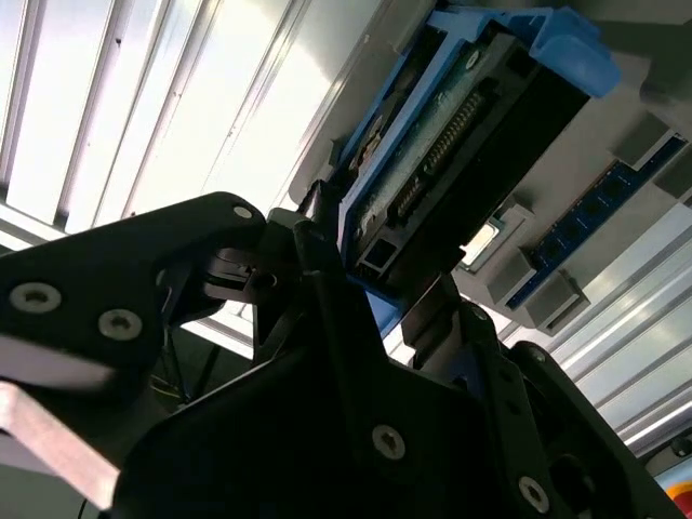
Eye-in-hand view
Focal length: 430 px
**Which one is more in the foreground, point 209,36 or point 674,280? Format: JSON**
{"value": "point 209,36"}

**what is distance of point 54,164 to the camera
Answer in centimetres. Format: JSON**
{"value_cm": 27.3}

**Give the depth of point 518,475 relative to the camera. Answer in centimetres. Format: JSON**
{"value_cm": 6.8}

**From this vantage point, how far off is point 203,111 in centimetres? Format: JSON**
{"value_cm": 25.2}

